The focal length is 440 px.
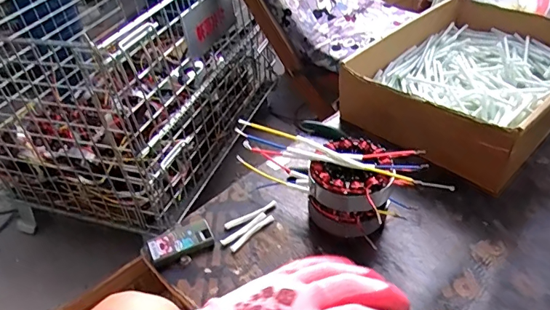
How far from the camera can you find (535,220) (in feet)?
1.569

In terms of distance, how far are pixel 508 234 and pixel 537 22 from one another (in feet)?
1.290

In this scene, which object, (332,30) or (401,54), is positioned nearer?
(401,54)

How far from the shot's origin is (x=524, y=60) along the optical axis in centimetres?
65.4

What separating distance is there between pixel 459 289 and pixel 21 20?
1514mm

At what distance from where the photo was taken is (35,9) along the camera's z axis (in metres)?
1.337

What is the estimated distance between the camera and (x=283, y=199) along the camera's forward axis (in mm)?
520

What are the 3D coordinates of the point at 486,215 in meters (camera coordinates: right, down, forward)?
(0.235, 0.067, 0.487)

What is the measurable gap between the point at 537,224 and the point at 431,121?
158 mm

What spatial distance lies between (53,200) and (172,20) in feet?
1.972

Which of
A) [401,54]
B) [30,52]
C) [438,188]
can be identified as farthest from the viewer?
[30,52]

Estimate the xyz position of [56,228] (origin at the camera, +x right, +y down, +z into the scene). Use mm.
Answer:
(-624, 209, 1251)

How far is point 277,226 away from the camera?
494mm

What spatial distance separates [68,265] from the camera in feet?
4.043

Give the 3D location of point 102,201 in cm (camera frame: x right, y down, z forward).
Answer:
(-44.4, 12.0, 112.6)

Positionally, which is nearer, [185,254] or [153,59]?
[185,254]

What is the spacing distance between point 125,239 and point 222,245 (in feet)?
2.607

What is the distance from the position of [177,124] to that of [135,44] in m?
0.245

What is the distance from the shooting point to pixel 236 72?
4.298 ft

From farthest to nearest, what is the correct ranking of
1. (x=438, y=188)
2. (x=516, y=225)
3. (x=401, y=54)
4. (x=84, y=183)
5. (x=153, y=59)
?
1. (x=84, y=183)
2. (x=153, y=59)
3. (x=401, y=54)
4. (x=438, y=188)
5. (x=516, y=225)

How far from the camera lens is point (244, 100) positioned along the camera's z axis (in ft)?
4.595

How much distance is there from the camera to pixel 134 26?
2.845 feet
